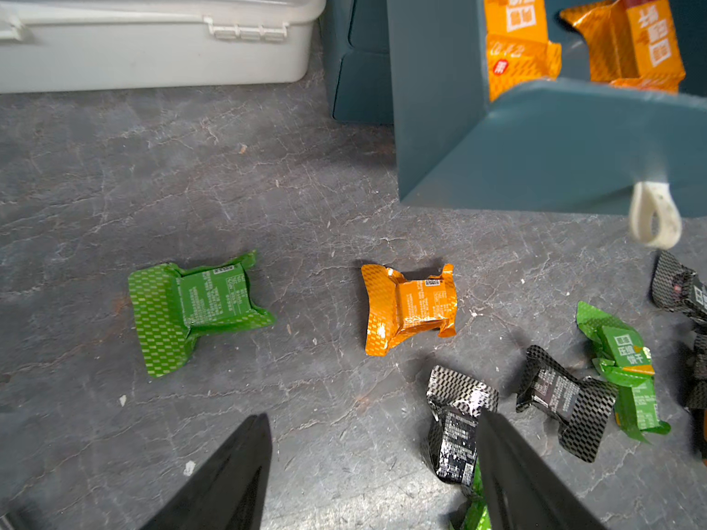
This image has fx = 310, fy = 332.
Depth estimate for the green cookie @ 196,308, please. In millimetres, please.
214 millimetres
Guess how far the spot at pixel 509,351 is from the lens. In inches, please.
10.7 inches
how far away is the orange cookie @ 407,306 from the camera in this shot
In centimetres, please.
24.4 centimetres
